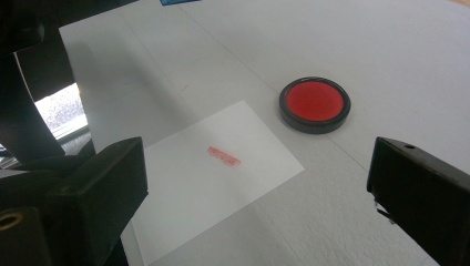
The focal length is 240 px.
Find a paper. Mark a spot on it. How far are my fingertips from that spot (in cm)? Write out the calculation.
Where the fingertips would meet: at (253, 146), depth: about 11.2 cm
Paper: at (217, 164), depth: about 22.4 cm
Forward = object depth - fingertip depth = 22.4 - 11.2 = 11.2 cm
Right of the fingertips: about -2.4 cm
Down from the fingertips: about 2.3 cm
Total distance = sqrt(forward^2 + right^2 + down^2) = sqrt(11.2^2 + (-2.4)^2 + 2.3^2) = 11.7 cm
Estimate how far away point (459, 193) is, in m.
0.06
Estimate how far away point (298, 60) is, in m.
0.30
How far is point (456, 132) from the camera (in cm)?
21.4
